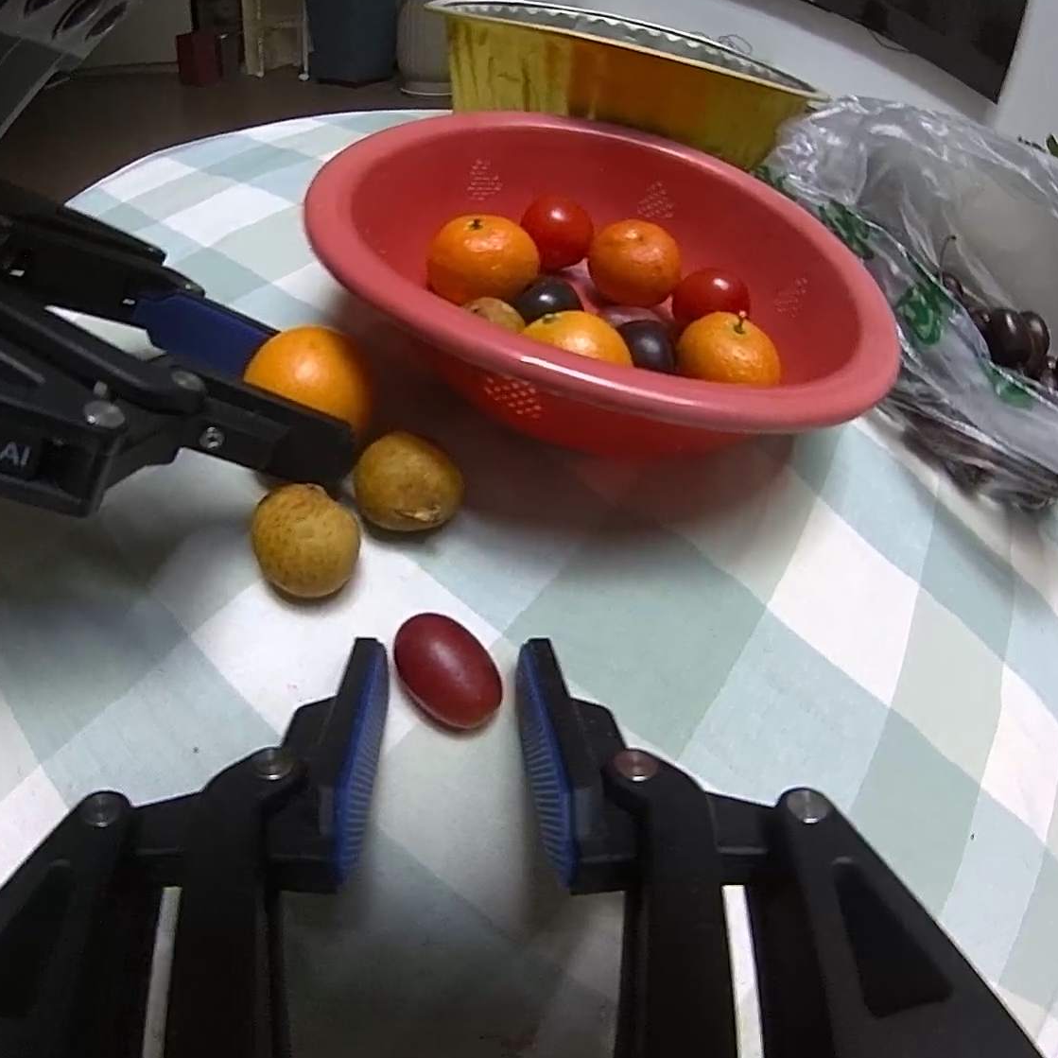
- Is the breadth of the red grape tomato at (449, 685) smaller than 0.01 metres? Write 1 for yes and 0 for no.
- 0
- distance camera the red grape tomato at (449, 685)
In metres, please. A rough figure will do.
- 0.12 metres
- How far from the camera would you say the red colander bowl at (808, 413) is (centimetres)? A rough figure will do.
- 11 centimetres
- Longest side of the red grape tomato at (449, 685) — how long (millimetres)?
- 28 millimetres
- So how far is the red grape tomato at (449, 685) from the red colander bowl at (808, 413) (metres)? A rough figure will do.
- 0.10 metres
